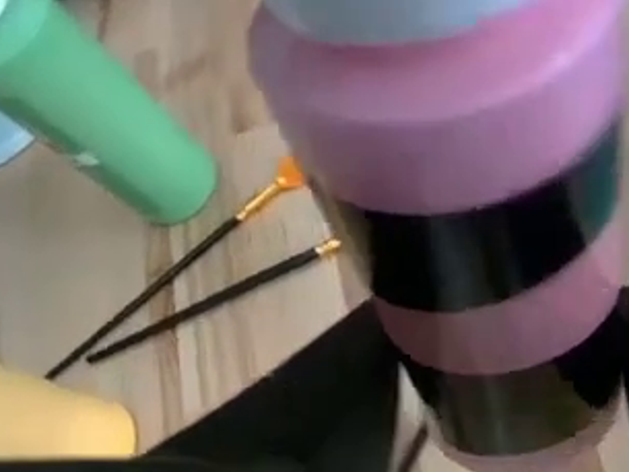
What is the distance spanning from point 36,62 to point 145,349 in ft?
0.491

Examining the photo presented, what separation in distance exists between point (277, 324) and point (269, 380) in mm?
265

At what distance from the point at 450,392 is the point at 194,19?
0.423 meters

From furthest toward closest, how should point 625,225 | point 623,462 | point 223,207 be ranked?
point 223,207
point 625,225
point 623,462

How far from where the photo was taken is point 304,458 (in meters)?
0.060

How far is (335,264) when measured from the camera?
0.341 metres

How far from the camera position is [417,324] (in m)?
0.078

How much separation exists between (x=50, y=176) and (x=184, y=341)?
0.159m

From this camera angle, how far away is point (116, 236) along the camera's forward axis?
0.405 metres

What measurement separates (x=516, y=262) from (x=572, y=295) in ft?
0.037

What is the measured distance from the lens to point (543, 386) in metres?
0.081

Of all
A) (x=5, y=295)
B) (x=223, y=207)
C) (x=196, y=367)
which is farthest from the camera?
(x=5, y=295)

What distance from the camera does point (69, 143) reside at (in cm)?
32.2

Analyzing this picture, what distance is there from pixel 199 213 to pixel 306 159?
1.080ft

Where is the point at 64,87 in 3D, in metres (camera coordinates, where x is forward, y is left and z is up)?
(0.299, 0.100, 0.062)

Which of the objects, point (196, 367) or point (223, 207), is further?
point (223, 207)

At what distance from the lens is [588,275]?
0.071 metres

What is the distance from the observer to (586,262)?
0.228ft

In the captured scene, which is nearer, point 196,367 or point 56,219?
point 196,367

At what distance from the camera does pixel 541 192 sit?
0.059 metres

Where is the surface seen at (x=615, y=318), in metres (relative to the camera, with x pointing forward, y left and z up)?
(0.088, -0.042, -0.012)

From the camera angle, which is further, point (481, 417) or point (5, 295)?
point (5, 295)

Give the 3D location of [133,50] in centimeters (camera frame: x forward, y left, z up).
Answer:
(47.3, 11.8, 12.5)
